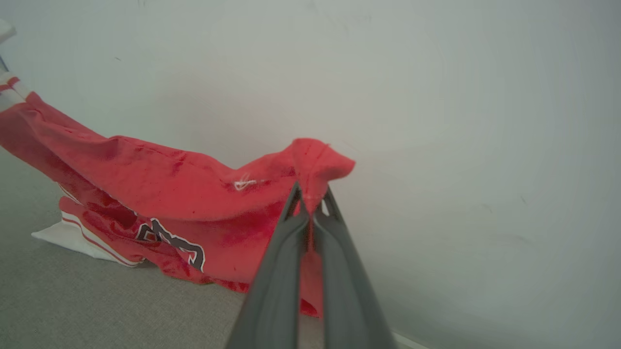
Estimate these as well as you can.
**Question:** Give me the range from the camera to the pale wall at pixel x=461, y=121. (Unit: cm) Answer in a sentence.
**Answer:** The distance from the camera to the pale wall at pixel x=461, y=121 is 22.3 cm.

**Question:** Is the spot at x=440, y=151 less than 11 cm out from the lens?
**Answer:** no

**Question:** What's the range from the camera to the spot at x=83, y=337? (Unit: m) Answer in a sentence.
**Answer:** Seen from the camera, the spot at x=83, y=337 lies at a depth of 0.203 m.

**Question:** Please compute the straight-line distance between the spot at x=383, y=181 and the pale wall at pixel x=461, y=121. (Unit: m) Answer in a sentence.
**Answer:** Between the spot at x=383, y=181 and the pale wall at pixel x=461, y=121, the distance is 0.104 m.

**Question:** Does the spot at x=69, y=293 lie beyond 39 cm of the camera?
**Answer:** no

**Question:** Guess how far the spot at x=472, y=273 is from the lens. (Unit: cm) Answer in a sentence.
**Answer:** The spot at x=472, y=273 lies at roughly 30.2 cm from the camera.

